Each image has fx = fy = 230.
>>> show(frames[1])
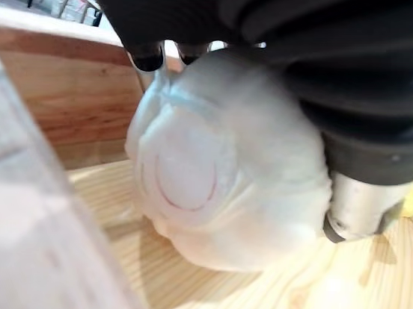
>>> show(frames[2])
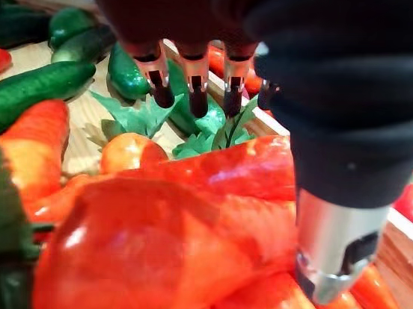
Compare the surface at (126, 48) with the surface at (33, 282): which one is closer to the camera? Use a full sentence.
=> In the depth comparison of the surface at (126, 48) and the surface at (33, 282), the closer one is the surface at (33, 282).
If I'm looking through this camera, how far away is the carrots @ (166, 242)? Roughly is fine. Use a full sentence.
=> The carrots @ (166, 242) appear at a camera distance of 0.07 m.
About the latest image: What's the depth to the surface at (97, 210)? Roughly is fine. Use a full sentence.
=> In camera coordinates, the surface at (97, 210) has a depth of 0.07 m.
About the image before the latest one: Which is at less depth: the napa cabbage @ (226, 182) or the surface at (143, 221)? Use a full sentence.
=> Looking at the napa cabbage @ (226, 182) and the surface at (143, 221), the camera sits closer to the napa cabbage @ (226, 182).
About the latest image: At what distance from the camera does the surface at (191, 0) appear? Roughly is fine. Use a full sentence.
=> As far as I can tell, the surface at (191, 0) is 0.07 m from the camera.
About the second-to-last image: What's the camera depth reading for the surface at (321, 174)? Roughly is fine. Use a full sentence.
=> The range from the camera to the surface at (321, 174) is 0.07 m.
